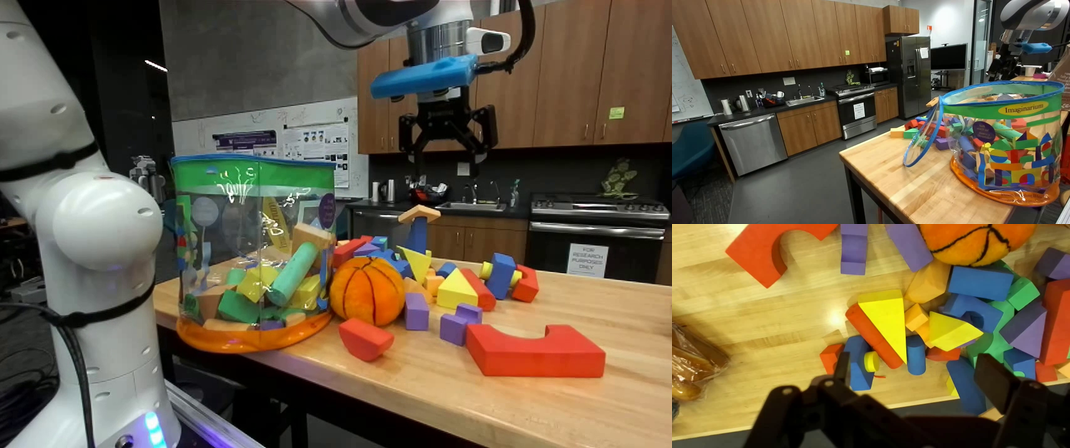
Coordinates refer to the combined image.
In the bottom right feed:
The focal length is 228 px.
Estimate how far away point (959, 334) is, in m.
0.351
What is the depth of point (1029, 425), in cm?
8.1
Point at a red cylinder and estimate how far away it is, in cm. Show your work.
Pixel: (875, 339)
Edge pixels: (849, 307), (897, 367)
Size in the image = sqrt((897 - 849)**2 + (367 - 307)**2) = 77 px
Actual size ~ 15.4 cm
Distance from the camera = focal length * actual size / size in the image = 228 * 15.4 / 77 = 45.6 cm
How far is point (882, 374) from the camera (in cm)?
53.0
